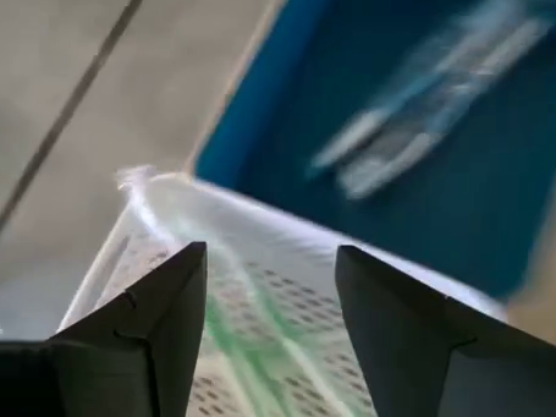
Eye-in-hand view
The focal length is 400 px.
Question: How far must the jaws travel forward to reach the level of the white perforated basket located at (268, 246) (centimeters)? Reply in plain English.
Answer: It's 9.0 cm.

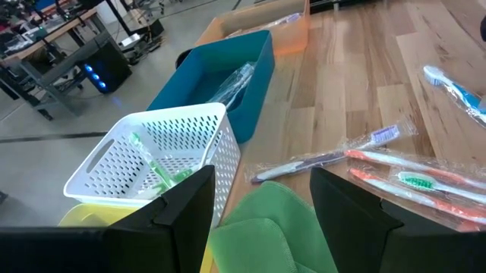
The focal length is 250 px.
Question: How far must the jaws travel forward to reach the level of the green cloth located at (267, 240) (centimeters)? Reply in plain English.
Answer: It's 10.1 cm.

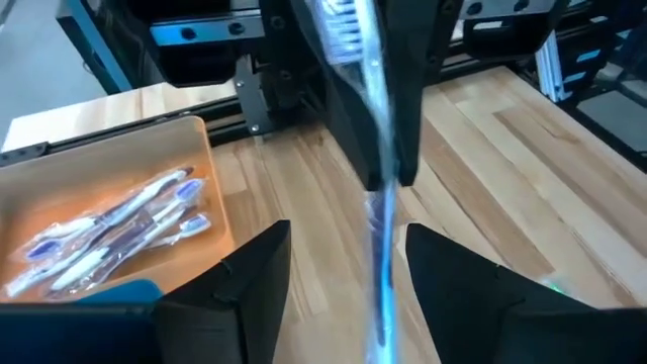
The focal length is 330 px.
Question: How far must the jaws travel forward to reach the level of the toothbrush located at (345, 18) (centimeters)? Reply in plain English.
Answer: It's 1.1 cm.

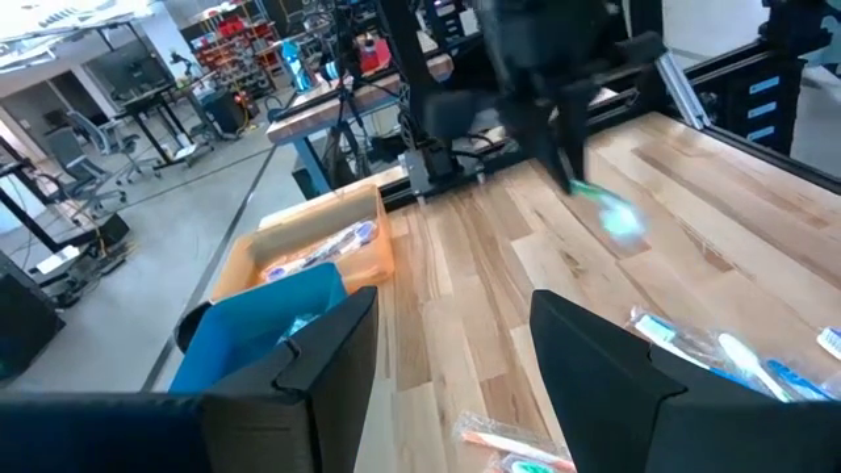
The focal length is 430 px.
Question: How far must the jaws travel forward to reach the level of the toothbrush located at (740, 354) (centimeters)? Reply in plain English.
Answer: It's 17.6 cm.

